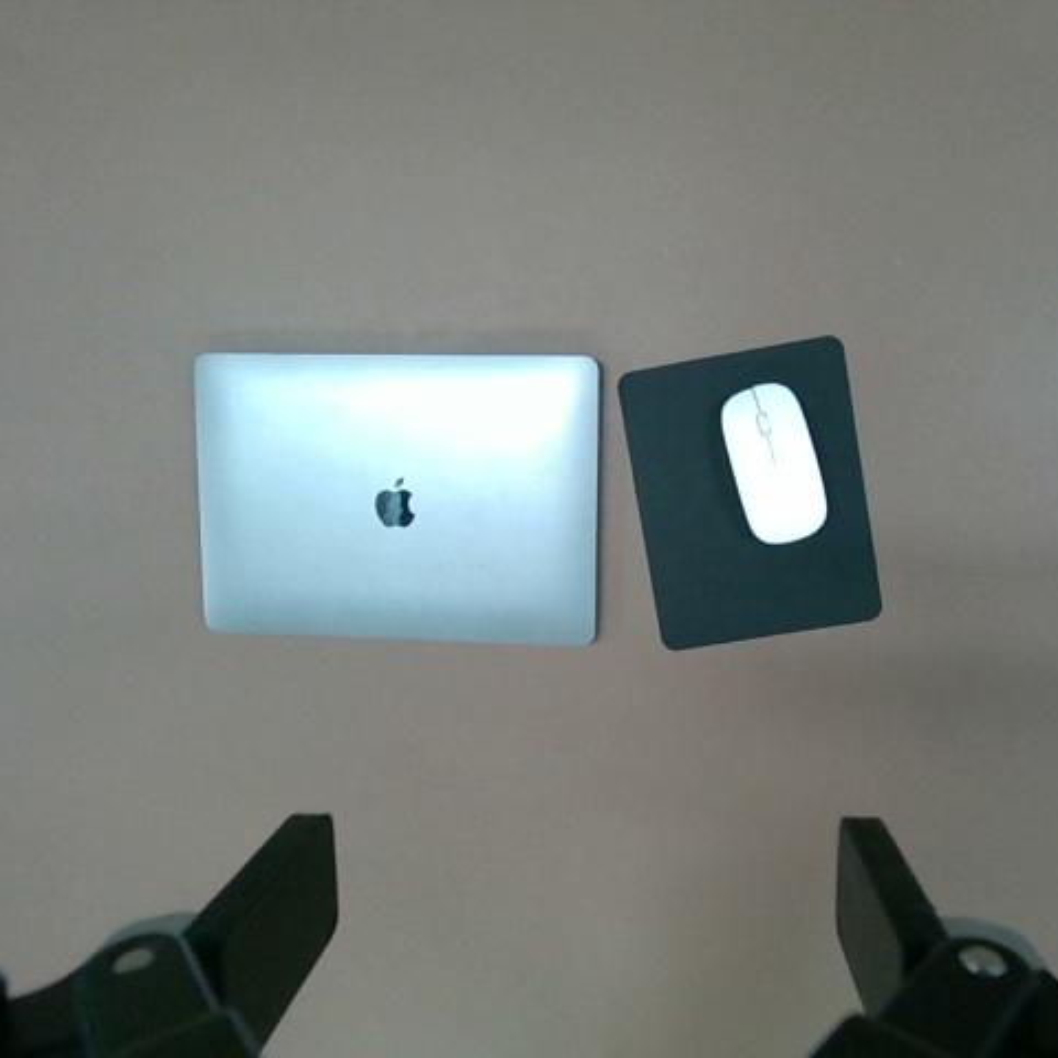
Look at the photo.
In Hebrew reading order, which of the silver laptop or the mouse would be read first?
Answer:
the mouse
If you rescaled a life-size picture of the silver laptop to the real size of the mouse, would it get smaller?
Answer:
yes
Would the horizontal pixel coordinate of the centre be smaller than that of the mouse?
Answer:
yes
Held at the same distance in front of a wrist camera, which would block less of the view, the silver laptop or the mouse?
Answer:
the mouse
